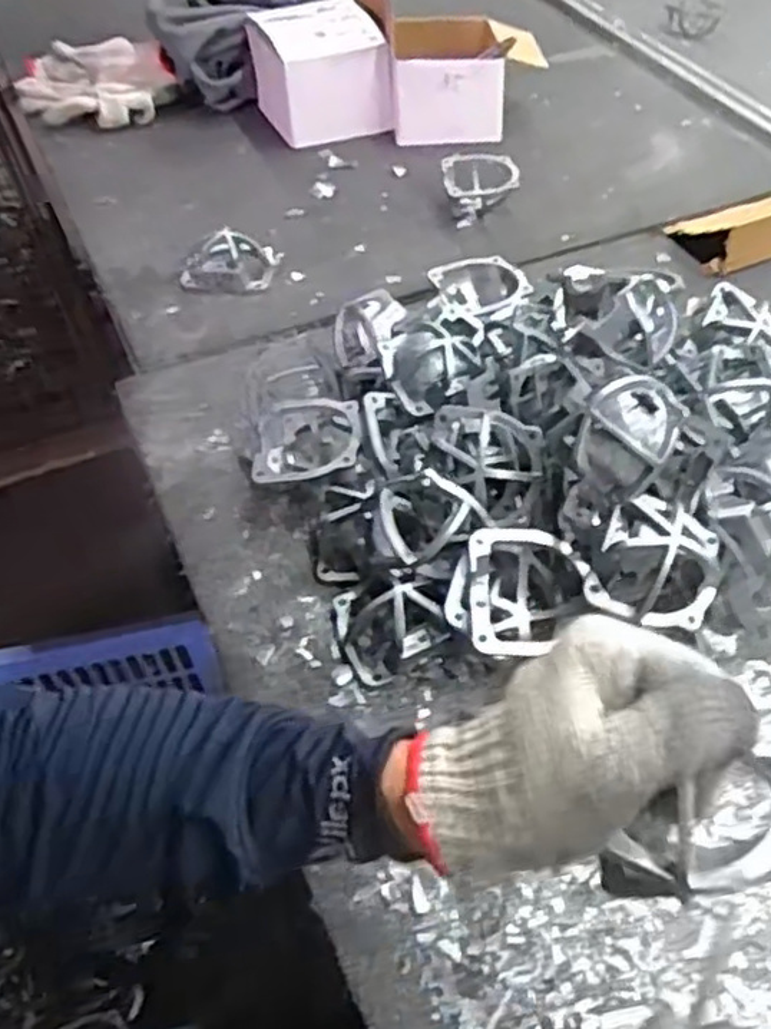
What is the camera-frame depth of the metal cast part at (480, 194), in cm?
96.2
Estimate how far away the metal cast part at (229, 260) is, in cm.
85.1
